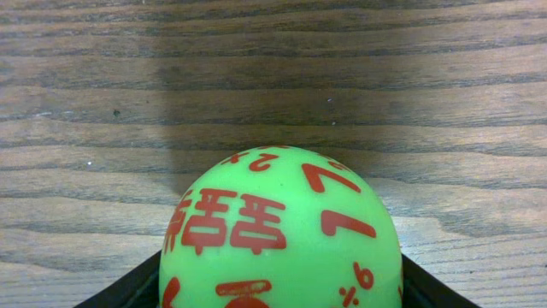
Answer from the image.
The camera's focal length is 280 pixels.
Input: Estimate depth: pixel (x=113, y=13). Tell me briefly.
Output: It's about 9.5 cm away.
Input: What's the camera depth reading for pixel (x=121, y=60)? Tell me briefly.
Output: Pixel (x=121, y=60) sits about 9.9 cm away.
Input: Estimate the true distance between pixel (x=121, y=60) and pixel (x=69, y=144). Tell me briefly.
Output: Looks like 4.1 cm.
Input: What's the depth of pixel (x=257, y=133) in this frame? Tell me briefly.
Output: Looks like 10.6 cm.
